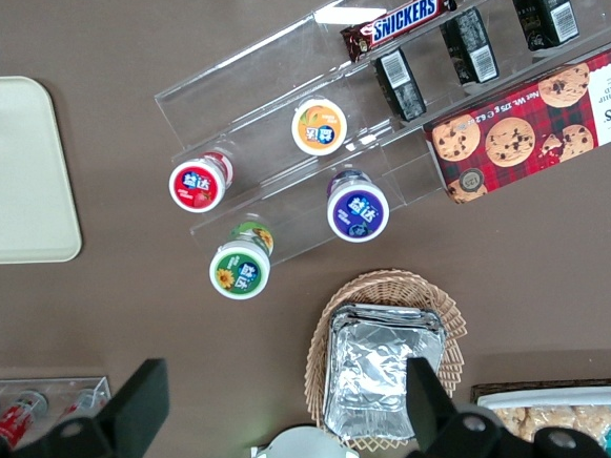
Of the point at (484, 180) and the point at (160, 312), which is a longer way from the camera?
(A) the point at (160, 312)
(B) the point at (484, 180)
(A)
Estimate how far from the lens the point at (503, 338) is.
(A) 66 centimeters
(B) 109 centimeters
(A)
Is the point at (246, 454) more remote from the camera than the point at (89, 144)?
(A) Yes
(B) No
(A)
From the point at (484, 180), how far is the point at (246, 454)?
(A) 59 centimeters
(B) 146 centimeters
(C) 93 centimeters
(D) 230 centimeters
(A)
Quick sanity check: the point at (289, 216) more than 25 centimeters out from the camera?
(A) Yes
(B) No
(A)
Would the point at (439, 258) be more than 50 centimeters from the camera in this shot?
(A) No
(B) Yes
(B)
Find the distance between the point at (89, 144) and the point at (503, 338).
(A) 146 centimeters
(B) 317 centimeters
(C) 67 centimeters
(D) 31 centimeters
(C)
